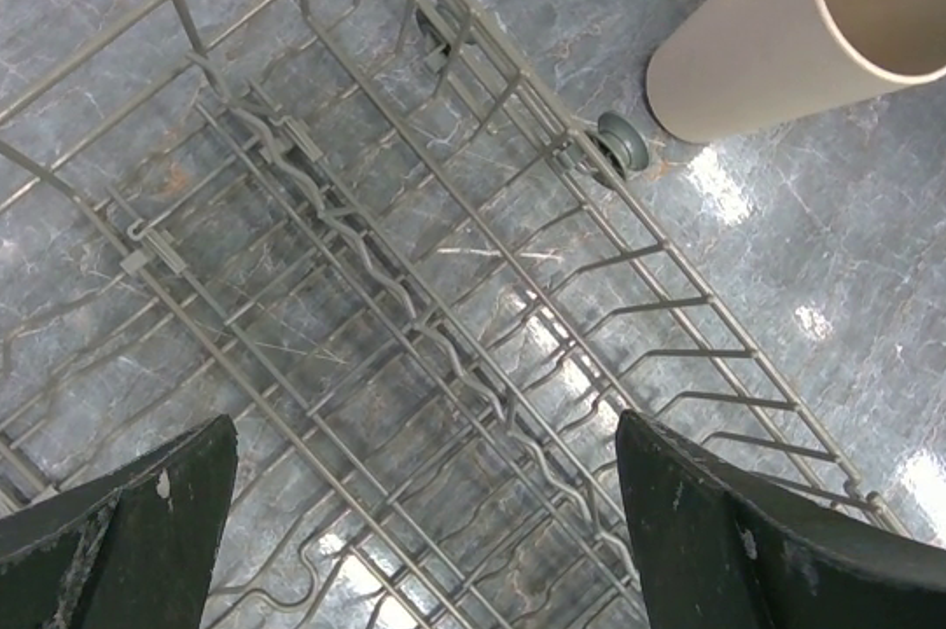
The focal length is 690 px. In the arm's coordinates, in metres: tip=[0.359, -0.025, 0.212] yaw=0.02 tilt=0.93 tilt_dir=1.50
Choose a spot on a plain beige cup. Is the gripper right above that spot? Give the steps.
Plain beige cup: pixel (798, 39)
Spot straight below the gripper: (378, 402)
Gap right in the image ≈ 0.151 m
Gap up in the image ≈ 0.139 m
Image right, in the arm's axes = (cos(yaw), sin(yaw)) = (cos(0.02), sin(0.02)) = (1.000, 0.020)
Image up, in the arm's axes = (-sin(yaw), cos(yaw)) = (-0.020, 1.000)
Move = gap right · image right + gap up · image up = 0.151 · (1.000, 0.020) + 0.139 · (-0.020, 1.000) = (0.148, 0.142) m
New position = tip + move = (0.359, -0.025) + (0.148, 0.142) = (0.507, 0.117) m
Distance to move = √(0.148² + 0.142²) = 0.205 m
Lined up (within 0.02 m)? 0.205 ≥ 0.02, so no
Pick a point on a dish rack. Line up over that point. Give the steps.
Dish rack: pixel (296, 205)
Spot straight below the gripper: (378, 402)
Gap right in the image ≈ -0.042 m
Gap up in the image ≈ 0.099 m
Image right, in the arm's axes = (cos(yaw), sin(yaw)) = (cos(0.02), sin(0.02)) = (1.000, 0.020)
Image up, in the arm's axes = (-sin(yaw), cos(yaw)) = (-0.020, 1.000)
Move = gap right · image right + gap up · image up = -0.042 · (1.000, 0.020) + 0.099 · (-0.020, 1.000) = (-0.044, 0.098) m
New position = tip + move = (0.359, -0.025) + (-0.044, 0.098) = (0.315, 0.073) m
Distance to move = √((-0.044)² + 0.098²) = 0.107 m
Already lined up (within 0.02 m)? 0.107 ≥ 0.02, so no
